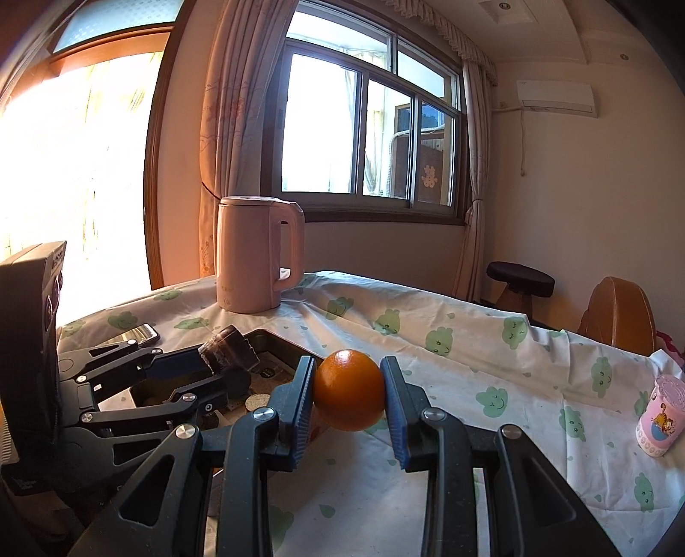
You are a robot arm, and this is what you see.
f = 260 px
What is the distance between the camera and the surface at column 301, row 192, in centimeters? about 128.2 cm
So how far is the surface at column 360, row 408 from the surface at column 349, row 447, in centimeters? about 15.8 cm
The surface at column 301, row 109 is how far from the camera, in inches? about 45.0 in
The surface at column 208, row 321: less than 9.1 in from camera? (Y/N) N
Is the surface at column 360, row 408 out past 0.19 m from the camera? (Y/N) N
